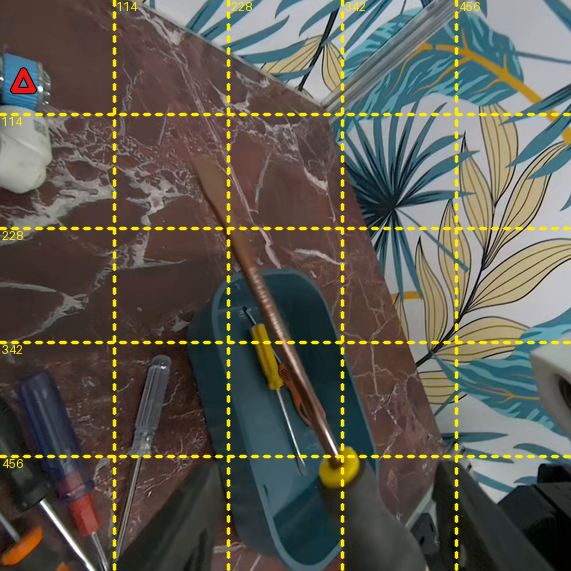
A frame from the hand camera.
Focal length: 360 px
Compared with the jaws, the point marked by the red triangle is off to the left.
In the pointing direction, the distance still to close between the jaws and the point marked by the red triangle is 10 inches.
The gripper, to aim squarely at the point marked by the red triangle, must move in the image up.
